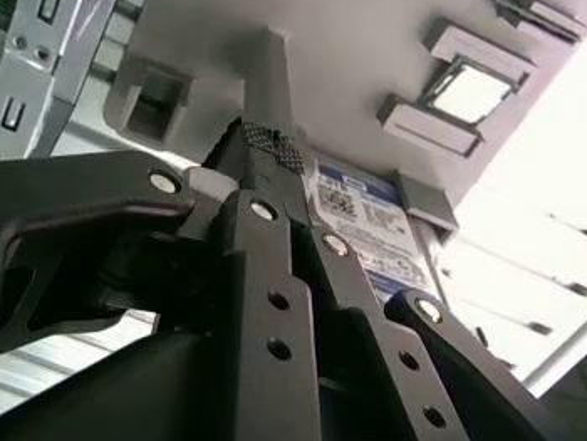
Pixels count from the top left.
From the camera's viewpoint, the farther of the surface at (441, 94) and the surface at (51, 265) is the surface at (441, 94).
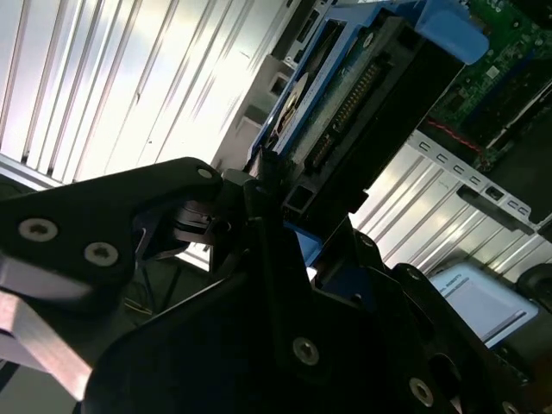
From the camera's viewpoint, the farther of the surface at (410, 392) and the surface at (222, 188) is the surface at (222, 188).
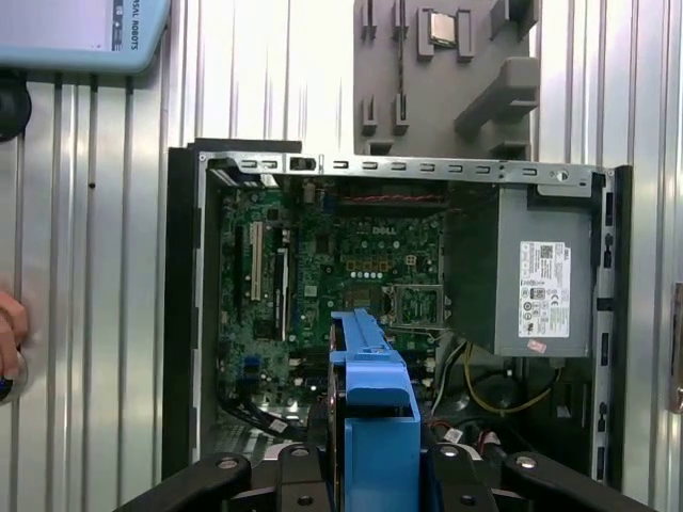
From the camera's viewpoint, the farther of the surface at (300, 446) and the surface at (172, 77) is the surface at (172, 77).
